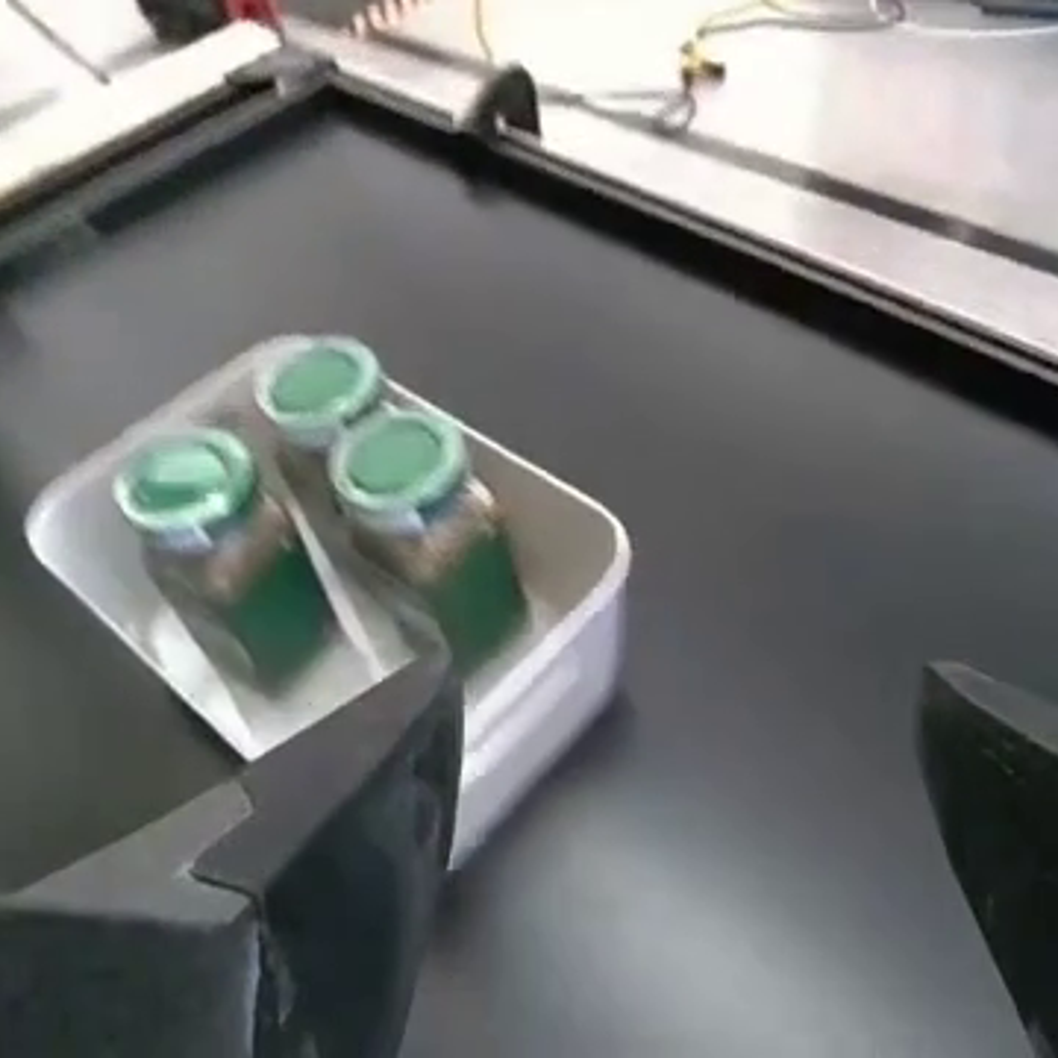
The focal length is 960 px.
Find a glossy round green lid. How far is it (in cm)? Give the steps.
Location: (186, 483)
Opposite edges: (115, 497), (252, 466)
Size in pixels = sqrt((252 - 115)^2 + (497 - 466)^2) = 140 px
True size ≈ 4.6 cm
Distance from the camera = focal length * true size / size in pixels = 960 * 4.6 / 140 = 31.5 cm
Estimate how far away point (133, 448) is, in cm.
37.0
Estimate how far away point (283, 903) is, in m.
0.063
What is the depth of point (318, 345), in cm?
35.4
